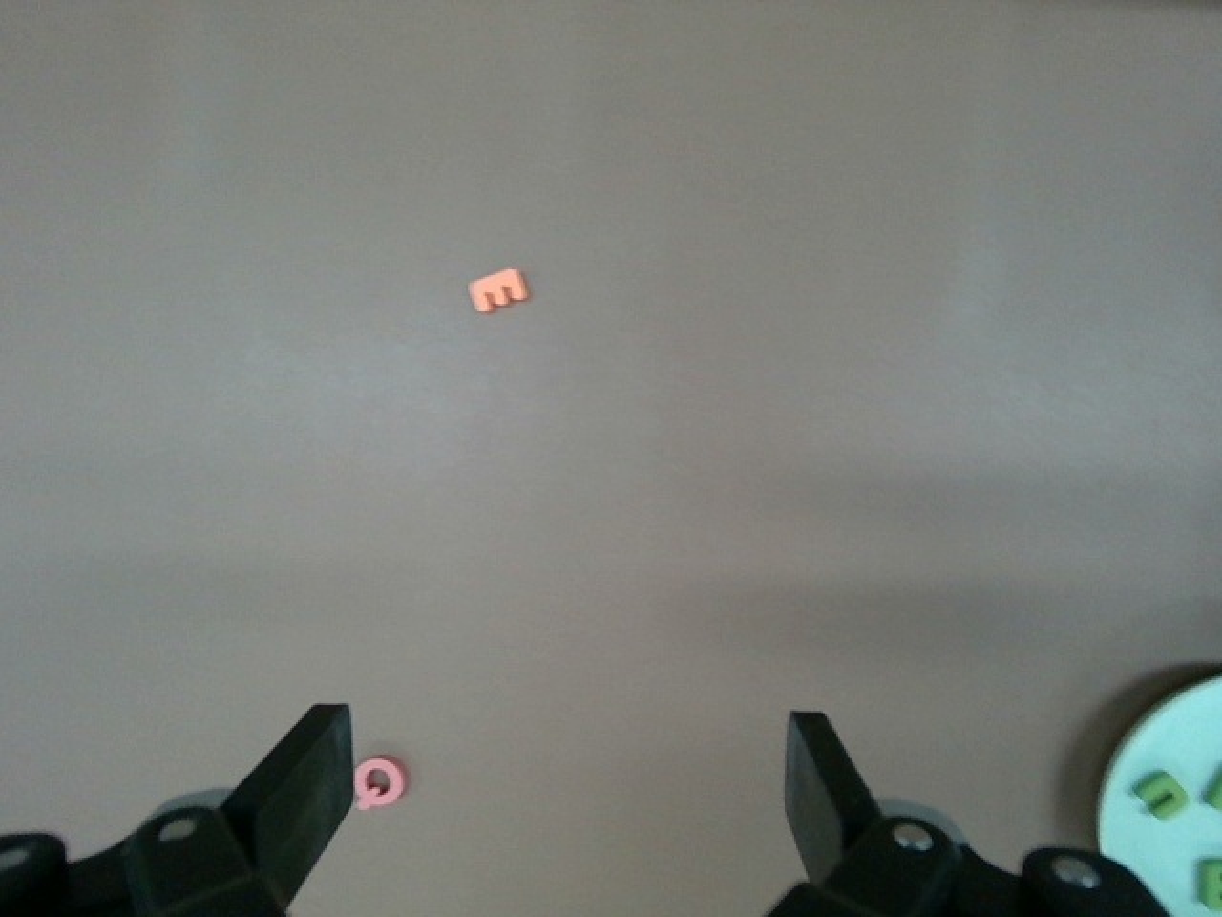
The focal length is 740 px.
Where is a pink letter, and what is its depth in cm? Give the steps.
Location: (379, 784)
Edge pixels: (380, 757), (380, 805)
Apparent span = 805 - 757 = 48 px
Physical span ≈ 3.2 cm
Distance from the camera = focal length × physical span / apparent span = 740 × 3.2 / 48 = 49.3 cm
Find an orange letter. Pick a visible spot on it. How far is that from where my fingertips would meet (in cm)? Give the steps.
Where the fingertips would meet: at (570, 746), depth ≈ 16.4 cm
Orange letter: at (499, 291), depth ≈ 47.2 cm
Forward = object depth - fingertip depth = 47.2 - 16.4 = 30.8 cm
Right of the fingertips ≈ -6.5 cm
Down from the fingertips ≈ -17.4 cm
Distance = √(forward² + right² + down²) = √(30.8² + (-6.5)² + (-17.4)²) = 36.0 cm
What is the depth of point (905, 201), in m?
0.463
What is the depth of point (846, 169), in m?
0.464
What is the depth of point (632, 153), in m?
0.470
